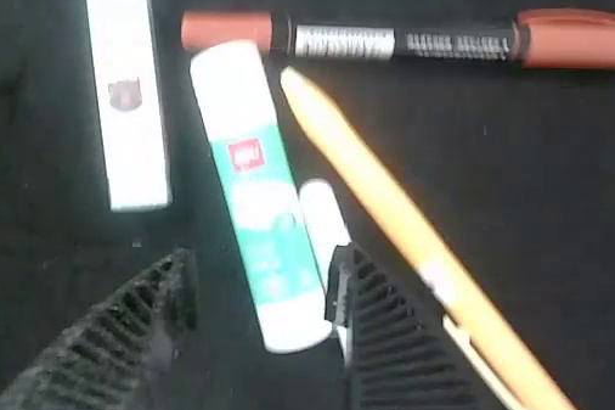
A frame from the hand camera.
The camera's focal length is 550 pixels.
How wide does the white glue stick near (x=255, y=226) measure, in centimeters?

About 1.9 cm across.

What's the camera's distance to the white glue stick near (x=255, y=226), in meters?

The white glue stick near (x=255, y=226) sits about 0.151 m away.

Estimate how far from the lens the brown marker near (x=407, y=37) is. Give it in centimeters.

Somewhere near 16.6 cm.

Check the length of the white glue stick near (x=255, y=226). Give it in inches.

My estimate is 3.4 in.

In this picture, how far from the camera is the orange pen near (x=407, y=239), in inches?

Approximately 6.3 in.

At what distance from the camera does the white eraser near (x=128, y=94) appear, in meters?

Depth: 0.152 m.

